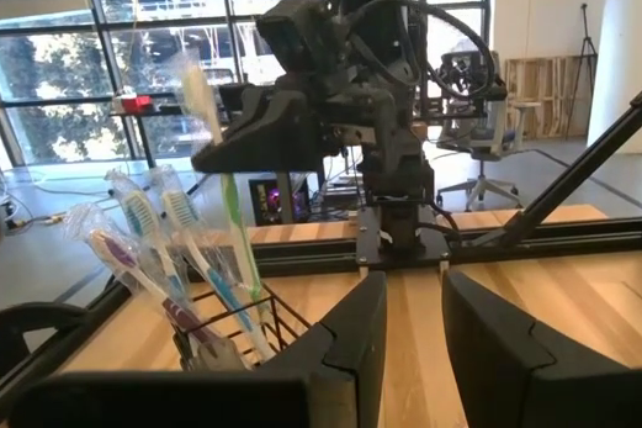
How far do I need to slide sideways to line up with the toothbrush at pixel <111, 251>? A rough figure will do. left: 7 inches
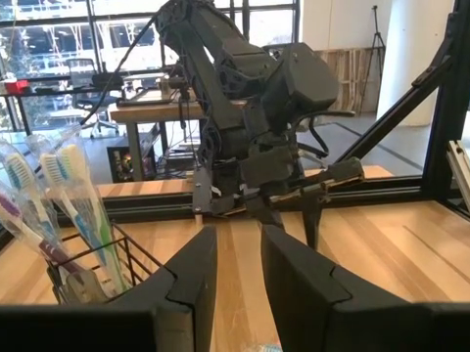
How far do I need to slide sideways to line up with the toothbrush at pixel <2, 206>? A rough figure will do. left: 6 inches
